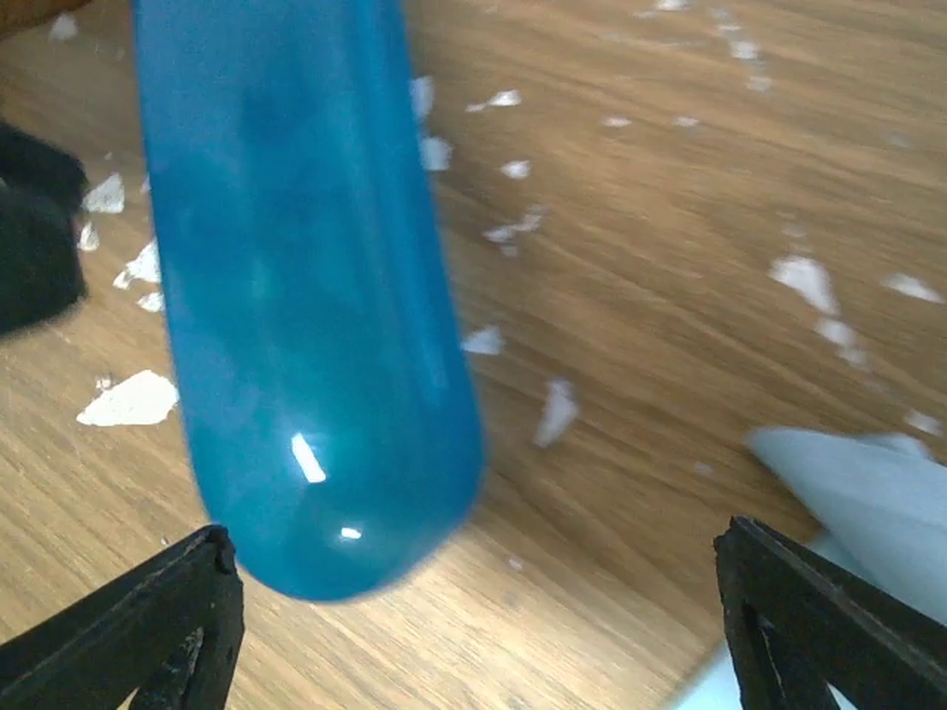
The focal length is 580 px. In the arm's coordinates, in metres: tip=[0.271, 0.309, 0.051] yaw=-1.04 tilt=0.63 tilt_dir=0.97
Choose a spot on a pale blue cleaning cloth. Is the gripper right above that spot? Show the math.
Pale blue cleaning cloth: at (876, 488)
Where the gripper would land: (528, 519)
Offset right in the picture ~ 0.067 m
Offset up in the picture ~ 0.009 m
Picture right, in the arm's axes = (cos(yaw), sin(yaw)) = (cos(-1.04), sin(-1.04)) = (0.506, -0.862)
Picture up, in the arm's axes = (-sin(yaw), cos(yaw)) = (0.862, 0.506)
Move = offset right * picture right + offset up * picture up = 0.067 * (0.506, -0.862) + 0.009 * (0.862, 0.506) = (0.042, -0.053) m
Target = tip + move = (0.271, 0.309) + (0.042, -0.053) = (0.313, 0.256) m
Length of the move = sqrt(0.042**2 + (-0.053)**2) = 0.068 m
Lined up (within 0.02 m)? 0.068 >= 0.02, so no
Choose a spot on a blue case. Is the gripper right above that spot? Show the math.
Blue case: at (330, 406)
Where the gripper would land: (528, 519)
Offset right in the picture ~ -0.026 m
Offset up in the picture ~ 0.025 m
Picture right, in the arm's axes = (cos(yaw), sin(yaw)) = (cos(-1.04), sin(-1.04)) = (0.506, -0.862)
Picture up, in the arm's axes = (-sin(yaw), cos(yaw)) = (0.862, 0.506)
Move = offset right * picture right + offset up * picture up = -0.026 * (0.506, -0.862) + 0.025 * (0.862, 0.506) = (0.008, 0.035) m
Target = tip + move = (0.271, 0.309) + (0.008, 0.035) = (0.279, 0.344) m
Length of the move = sqrt(0.008**2 + 0.035**2) = 0.036 m
Lined up (within 0.02 m)? 0.036 >= 0.02, so no
